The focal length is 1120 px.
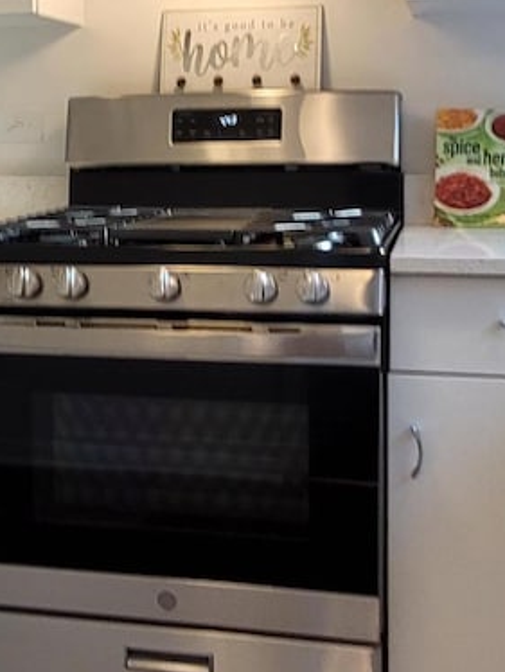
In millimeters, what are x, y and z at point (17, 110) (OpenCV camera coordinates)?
(-561, -535, 2590)

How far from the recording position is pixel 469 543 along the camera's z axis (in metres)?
1.98

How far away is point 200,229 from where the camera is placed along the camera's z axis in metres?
2.01

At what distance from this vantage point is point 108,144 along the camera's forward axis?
8.10 feet

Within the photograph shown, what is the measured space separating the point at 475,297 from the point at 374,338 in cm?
19

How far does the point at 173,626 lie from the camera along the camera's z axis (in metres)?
2.02

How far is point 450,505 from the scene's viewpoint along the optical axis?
1979 mm

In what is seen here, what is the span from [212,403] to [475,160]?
836 mm

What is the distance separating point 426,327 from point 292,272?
0.83 ft

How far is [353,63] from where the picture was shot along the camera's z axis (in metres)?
2.45

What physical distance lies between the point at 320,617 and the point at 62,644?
465 mm

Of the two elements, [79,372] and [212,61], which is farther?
[212,61]

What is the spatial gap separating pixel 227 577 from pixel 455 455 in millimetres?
439

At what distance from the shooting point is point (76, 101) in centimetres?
248

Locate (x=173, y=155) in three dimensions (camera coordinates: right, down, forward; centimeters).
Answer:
(-17, -40, 244)

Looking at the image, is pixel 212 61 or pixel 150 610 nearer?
pixel 150 610

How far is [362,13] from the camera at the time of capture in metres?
2.43

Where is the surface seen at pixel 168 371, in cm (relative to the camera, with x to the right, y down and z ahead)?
(-15, 6, 193)

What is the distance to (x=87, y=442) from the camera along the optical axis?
200 centimetres

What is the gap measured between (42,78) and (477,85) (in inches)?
39.1
